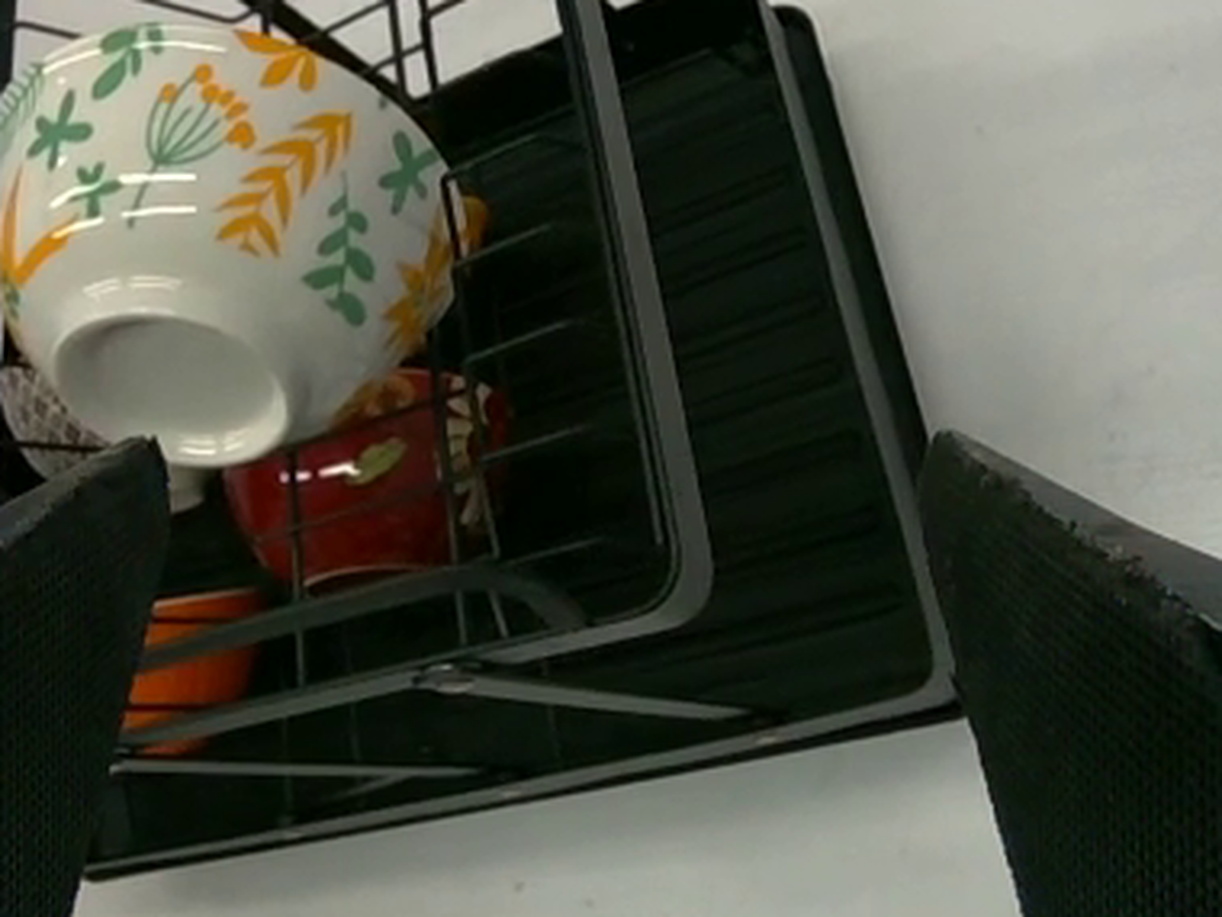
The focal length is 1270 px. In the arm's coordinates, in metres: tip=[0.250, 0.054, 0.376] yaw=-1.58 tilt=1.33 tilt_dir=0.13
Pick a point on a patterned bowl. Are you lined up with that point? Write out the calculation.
Patterned bowl: at (220, 233)
Going straight down, the gripper lands at: (1058, 700)
Gap right in the picture ≈ -0.101 m
Gap up in the picture ≈ 0.069 m
Picture right, in the arm's axes = (cos(yaw), sin(yaw)) = (cos(-1.58), sin(-1.58)) = (-0.009, -1.000)
Picture up, in the arm's axes = (-sin(yaw), cos(yaw)) = (1.000, -0.009)
Move = gap right × picture right + gap up × picture up = -0.101 × (-0.009, -1.000) + 0.069 × (1.000, -0.009) = (0.070, 0.100) m
Target = tip + move = (0.250, 0.054) + (0.070, 0.100) = (0.320, 0.154) m
Length of the move = √(0.070² + 0.100²) = 0.122 m
Lined up (within 0.02 m)? 0.122 ≥ 0.02, so no
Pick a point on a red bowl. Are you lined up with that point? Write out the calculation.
Red bowl: at (371, 506)
Going straight down, the gripper lands at: (1058, 700)
Gap right in the picture ≈ -0.197 m
Gap up in the picture ≈ 0.062 m
Picture right, in the arm's axes = (cos(yaw), sin(yaw)) = (cos(-1.58), sin(-1.58)) = (-0.009, -1.000)
Picture up, in the arm's axes = (-sin(yaw), cos(yaw)) = (1.000, -0.009)
Move = gap right × picture right + gap up × picture up = -0.197 × (-0.009, -1.000) + 0.062 × (1.000, -0.009) = (0.064, 0.196) m
Target = tip + move = (0.250, 0.054) + (0.064, 0.196) = (0.314, 0.250) m
Length of the move = √(0.064² + 0.196²) = 0.206 m
Lined up (within 0.02 m)? 0.206 ≥ 0.02, so no
